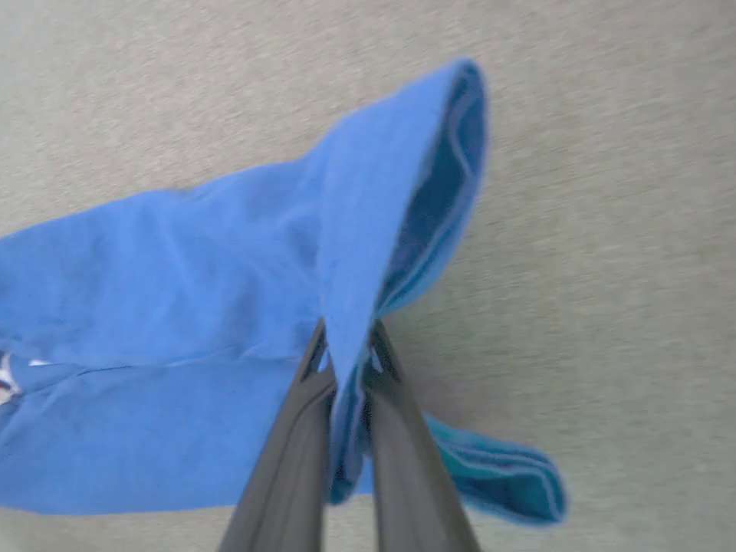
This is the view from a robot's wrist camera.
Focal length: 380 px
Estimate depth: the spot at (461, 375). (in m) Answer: 0.153
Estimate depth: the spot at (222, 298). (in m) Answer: 0.164
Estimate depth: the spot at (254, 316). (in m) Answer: 0.163
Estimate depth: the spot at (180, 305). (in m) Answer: 0.171
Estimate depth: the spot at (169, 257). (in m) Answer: 0.173
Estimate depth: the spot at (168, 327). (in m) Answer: 0.173
